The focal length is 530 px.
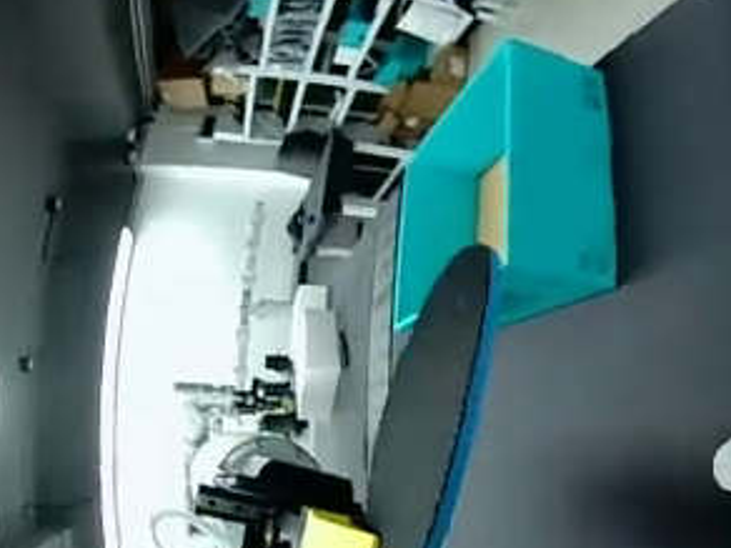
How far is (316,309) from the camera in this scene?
7.535ft

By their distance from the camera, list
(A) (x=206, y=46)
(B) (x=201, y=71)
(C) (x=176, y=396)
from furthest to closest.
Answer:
(B) (x=201, y=71)
(A) (x=206, y=46)
(C) (x=176, y=396)

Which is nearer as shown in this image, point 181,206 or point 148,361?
point 148,361

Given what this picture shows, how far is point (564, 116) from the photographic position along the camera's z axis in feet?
1.833

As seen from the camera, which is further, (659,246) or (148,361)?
(148,361)

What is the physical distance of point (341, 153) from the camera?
3.738m

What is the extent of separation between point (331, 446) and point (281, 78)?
332.9 cm

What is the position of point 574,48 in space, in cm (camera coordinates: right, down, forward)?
(85.4, -107.4, 212.6)

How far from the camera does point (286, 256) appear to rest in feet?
15.679

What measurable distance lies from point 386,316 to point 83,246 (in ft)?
13.771

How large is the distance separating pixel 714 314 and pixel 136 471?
4.770 meters

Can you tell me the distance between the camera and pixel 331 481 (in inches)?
12.01

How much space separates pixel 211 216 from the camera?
4.840m

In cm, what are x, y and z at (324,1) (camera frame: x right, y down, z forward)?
(-38.6, -182.2, 319.3)

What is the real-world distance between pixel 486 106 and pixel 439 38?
10.088 feet

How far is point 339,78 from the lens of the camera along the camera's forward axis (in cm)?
407.0

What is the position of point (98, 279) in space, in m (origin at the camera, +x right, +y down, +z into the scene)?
(-2.517, -0.099, 4.513)

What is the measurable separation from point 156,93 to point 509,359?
5.187 m

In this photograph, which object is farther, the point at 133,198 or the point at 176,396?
the point at 133,198

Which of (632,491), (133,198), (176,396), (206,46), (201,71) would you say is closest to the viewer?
(632,491)

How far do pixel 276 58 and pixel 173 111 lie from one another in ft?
5.749

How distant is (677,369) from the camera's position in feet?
1.351

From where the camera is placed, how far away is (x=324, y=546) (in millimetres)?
207
